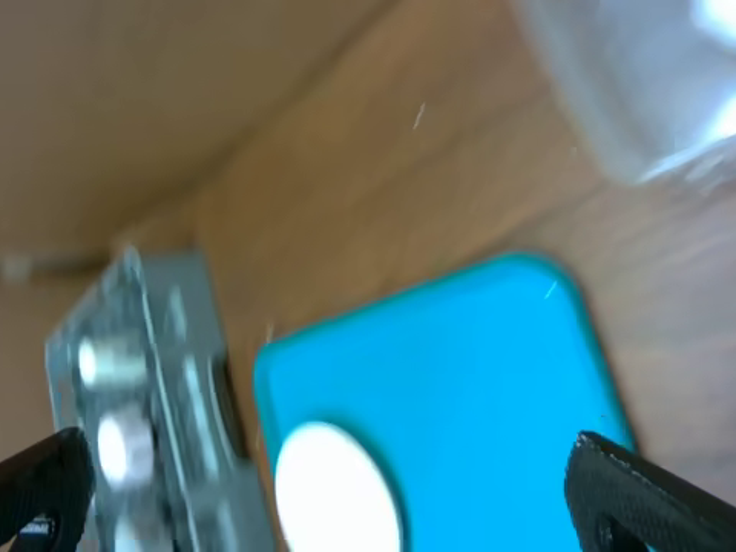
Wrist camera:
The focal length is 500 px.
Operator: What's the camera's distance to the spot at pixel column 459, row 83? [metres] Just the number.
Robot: 0.446
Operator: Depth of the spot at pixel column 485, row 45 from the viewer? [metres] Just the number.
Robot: 0.429
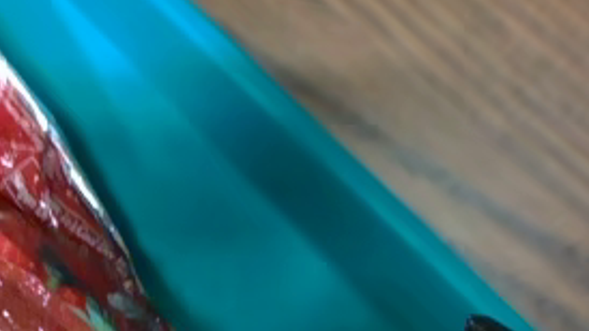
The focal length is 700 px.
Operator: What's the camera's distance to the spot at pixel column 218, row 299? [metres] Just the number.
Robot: 0.143
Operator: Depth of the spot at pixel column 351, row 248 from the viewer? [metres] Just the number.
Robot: 0.141
